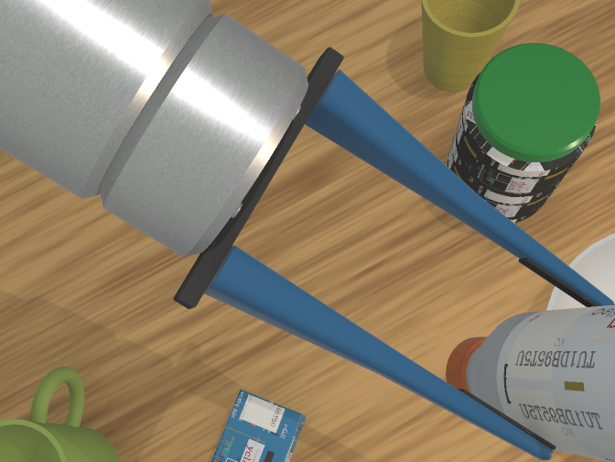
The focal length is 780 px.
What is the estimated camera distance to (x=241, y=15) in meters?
0.65

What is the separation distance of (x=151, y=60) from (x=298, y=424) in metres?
0.37

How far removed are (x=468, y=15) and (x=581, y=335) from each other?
417 mm

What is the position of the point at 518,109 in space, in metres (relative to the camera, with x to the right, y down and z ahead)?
(0.124, -0.071, 0.464)

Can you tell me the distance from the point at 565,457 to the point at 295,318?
1.271 feet

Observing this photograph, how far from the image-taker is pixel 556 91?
18.35 inches

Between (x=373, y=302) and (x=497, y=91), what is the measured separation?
185 mm

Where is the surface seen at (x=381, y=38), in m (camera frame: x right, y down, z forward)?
(0.060, -0.156, 0.636)

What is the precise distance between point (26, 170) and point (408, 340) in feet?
1.07

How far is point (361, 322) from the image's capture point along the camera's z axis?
57.3 cm

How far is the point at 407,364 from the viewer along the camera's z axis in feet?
0.77

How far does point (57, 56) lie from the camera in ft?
0.62

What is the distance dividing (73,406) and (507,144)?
336 mm

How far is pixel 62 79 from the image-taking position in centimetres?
19.2

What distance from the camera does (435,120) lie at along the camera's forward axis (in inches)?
24.15

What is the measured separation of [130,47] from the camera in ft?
0.64

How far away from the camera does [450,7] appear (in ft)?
1.93

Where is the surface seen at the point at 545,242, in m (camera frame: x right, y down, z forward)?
(0.176, 0.008, 0.581)
